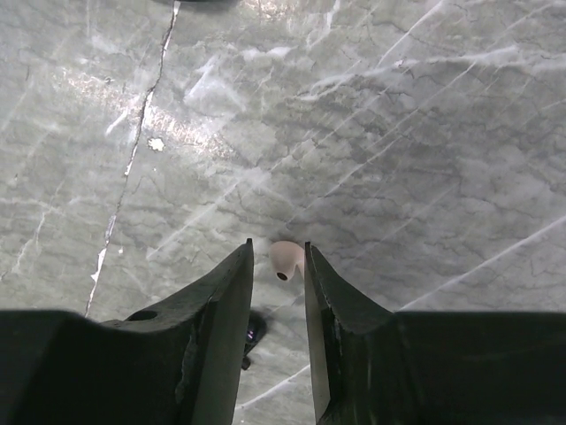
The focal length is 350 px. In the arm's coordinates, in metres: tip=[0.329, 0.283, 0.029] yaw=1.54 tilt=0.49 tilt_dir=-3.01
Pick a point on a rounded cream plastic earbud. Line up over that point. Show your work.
Rounded cream plastic earbud: pixel (286, 254)
Spot straight below the gripper: (281, 236)
Gap right in the image ≈ 0.002 m
Gap up in the image ≈ -0.007 m
Image right, in the arm's axes = (cos(yaw), sin(yaw)) = (cos(1.54), sin(1.54)) = (0.031, 1.000)
Image up, in the arm's axes = (-sin(yaw), cos(yaw)) = (-1.000, 0.031)
Move = gap right * image right + gap up * image up = 0.002 * (0.031, 1.000) + (-0.007) * (-1.000, 0.031) = (0.007, 0.002) m
Target = tip + move = (0.329, 0.283) + (0.007, 0.002) = (0.336, 0.285) m
Distance to move = sqrt(0.007^2 + 0.002^2) = 0.007 m
Already lined up (within 0.02 m)? 0.007 < 0.02, so yes
